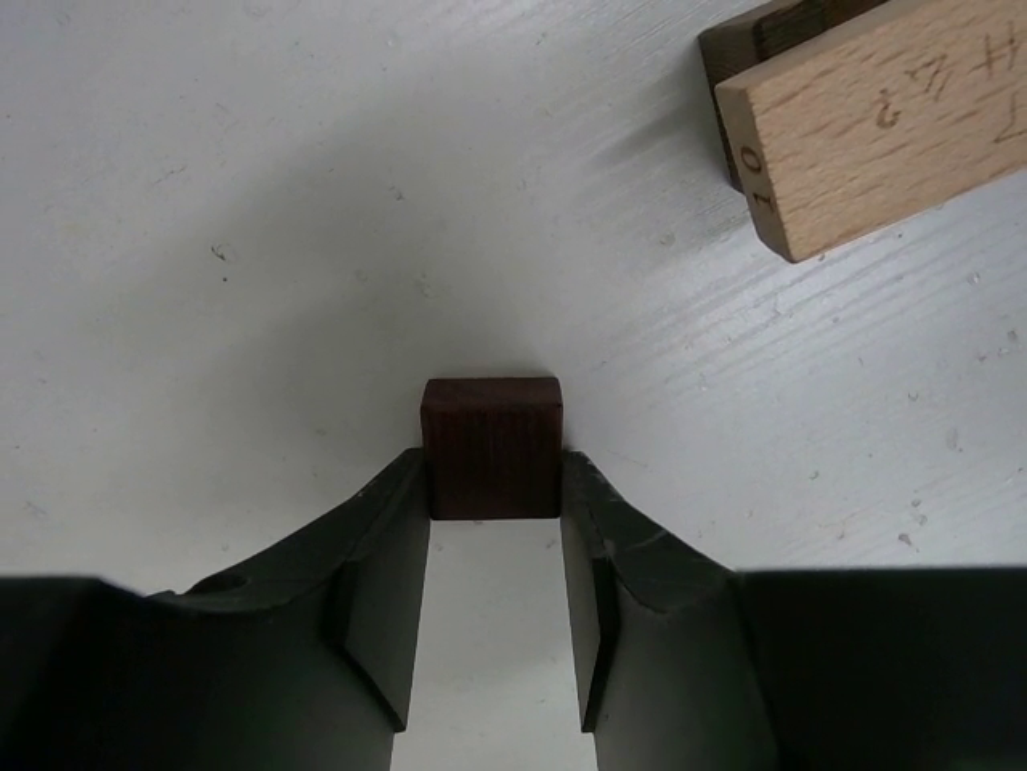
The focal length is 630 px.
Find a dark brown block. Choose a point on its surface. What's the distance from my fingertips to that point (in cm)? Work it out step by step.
Where the fingertips would meet: pixel (493, 463), depth ≈ 14.9 cm
Dark brown block: pixel (493, 429), depth ≈ 13.3 cm
Ahead = object depth - fingertip depth = 13.3 - 14.9 = -1.6 cm
Right of the fingertips ≈ 0.1 cm
Down from the fingertips ≈ -0.9 cm
Straight-line distance = sqrt(ahead^2 + right^2 + down^2) = sqrt((-1.6)^2 + 0.1^2 + (-0.9)^2) = 1.8 cm
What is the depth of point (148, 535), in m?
0.16
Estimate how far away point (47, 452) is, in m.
0.15
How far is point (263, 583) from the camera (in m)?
0.07
